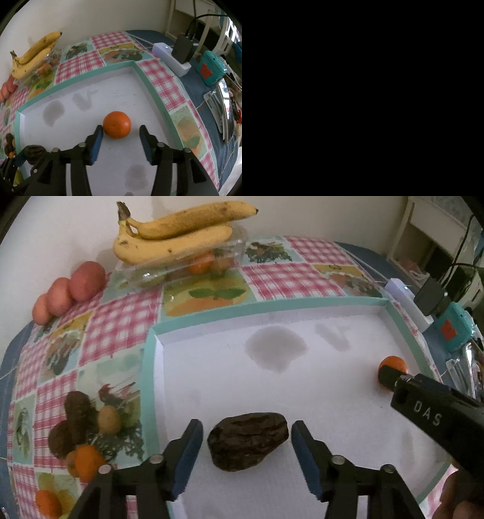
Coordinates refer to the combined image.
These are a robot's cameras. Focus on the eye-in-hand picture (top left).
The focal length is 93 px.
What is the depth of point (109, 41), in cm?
25.5
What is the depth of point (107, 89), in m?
0.16
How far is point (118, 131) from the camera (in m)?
0.10
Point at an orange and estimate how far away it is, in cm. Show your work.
Pixel: (117, 124)
Opposite edges: (102, 125), (131, 125)
Span in pixels = 131 - 102 = 29 px
Actual span ≈ 3.4 cm
Depth = focal length · actual span / span in pixels = 93 · 3.4 / 29 = 10.9 cm
